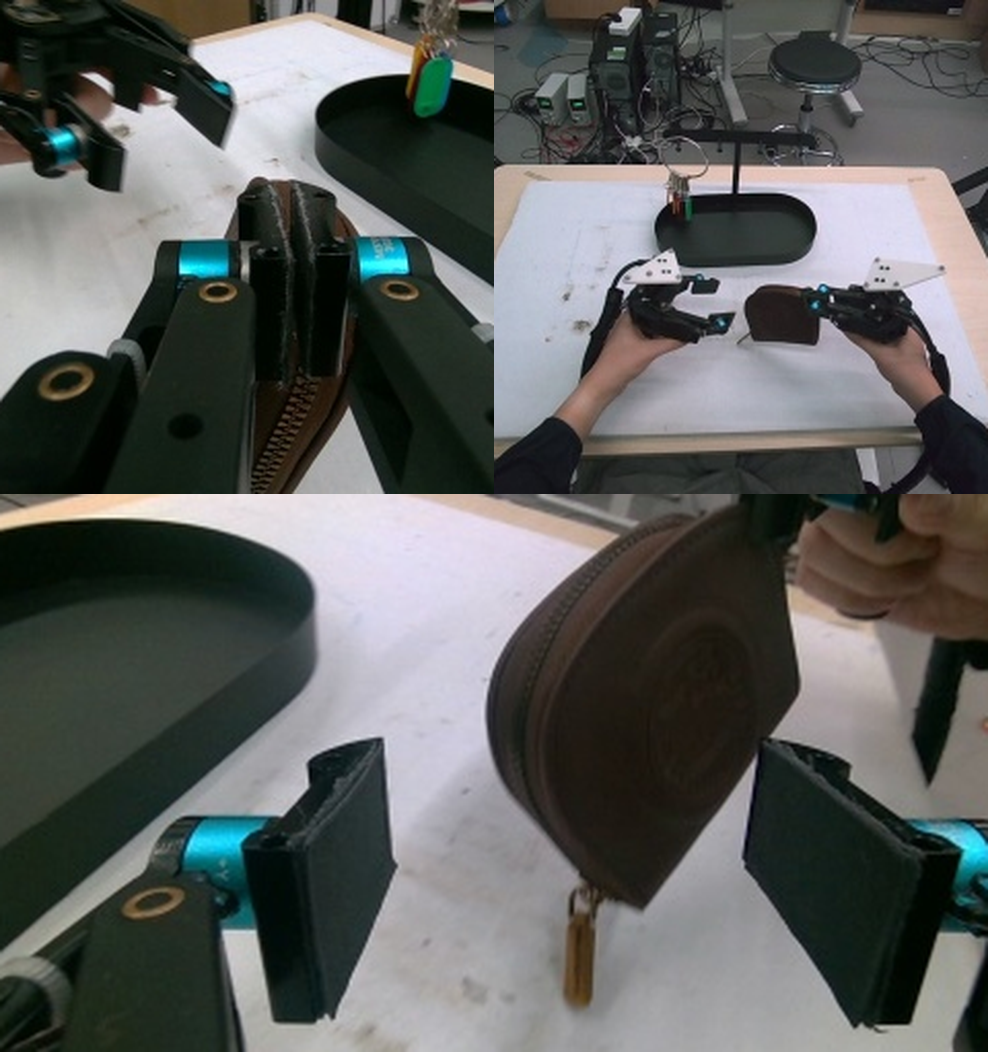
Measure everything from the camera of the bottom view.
Which is nearer in depth, pixel (282,937) or pixel (627,725)?
=> Pixel (282,937)
What distance separates pixel (390,723) from the pouch @ (653,712)?
=> 0.139 metres
Along the viewing direction, how far away is the pouch @ (653,712)?
=> 0.147 metres
Is pixel (291,755) out past 0.6 metres from the camera? Reply YES or NO.
=> NO
Estimate how far from the lens pixel (921,1001) is.
=> 0.188 metres
Tell me the distance from the viewpoint to pixel (120,985).
=> 0.056 metres
What distance is pixel (485,758) from the camera at?
=> 0.248 metres
I need to know if pixel (390,723) is closer than 0.2 metres to the camera. Reply YES or NO.
=> NO
